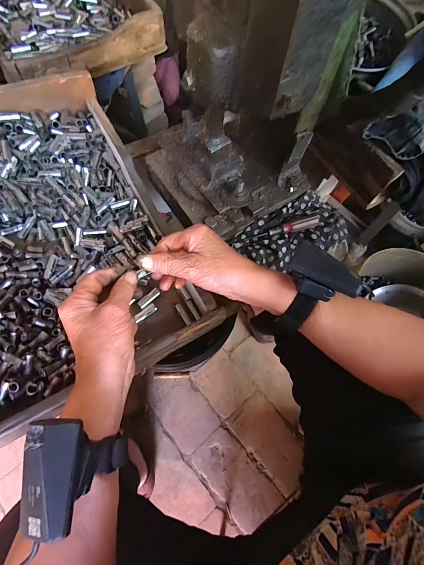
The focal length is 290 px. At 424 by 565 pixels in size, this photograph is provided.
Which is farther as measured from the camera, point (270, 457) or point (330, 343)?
point (270, 457)

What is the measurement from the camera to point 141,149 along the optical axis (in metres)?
0.587

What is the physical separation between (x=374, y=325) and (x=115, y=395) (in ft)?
0.830

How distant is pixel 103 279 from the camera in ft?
1.015

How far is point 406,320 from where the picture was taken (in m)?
0.294

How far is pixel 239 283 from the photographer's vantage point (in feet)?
1.008

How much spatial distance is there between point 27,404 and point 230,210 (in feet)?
1.219

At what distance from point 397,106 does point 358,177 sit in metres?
0.166

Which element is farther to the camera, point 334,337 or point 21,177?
point 21,177

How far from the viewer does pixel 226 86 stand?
0.325 metres

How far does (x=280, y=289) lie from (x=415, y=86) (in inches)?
10.82

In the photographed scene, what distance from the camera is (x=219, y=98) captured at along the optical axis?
33.7 cm

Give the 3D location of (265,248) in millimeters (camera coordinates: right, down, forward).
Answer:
(84, -55, 467)

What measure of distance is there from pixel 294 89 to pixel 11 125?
450 millimetres

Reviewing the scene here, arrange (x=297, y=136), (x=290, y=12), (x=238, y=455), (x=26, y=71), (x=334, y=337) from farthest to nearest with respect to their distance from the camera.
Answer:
(x=238, y=455) → (x=26, y=71) → (x=297, y=136) → (x=334, y=337) → (x=290, y=12)

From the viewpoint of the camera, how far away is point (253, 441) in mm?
720

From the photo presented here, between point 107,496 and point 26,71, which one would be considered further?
point 26,71

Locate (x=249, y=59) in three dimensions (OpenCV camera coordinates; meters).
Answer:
(0.037, -0.222, 0.289)

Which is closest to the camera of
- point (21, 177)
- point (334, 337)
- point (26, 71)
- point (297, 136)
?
point (334, 337)

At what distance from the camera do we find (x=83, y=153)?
19.60 inches

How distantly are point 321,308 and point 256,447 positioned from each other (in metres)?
0.558

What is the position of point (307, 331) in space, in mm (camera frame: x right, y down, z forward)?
(102, 53, 317)

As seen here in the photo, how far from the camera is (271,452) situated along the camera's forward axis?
71.3cm
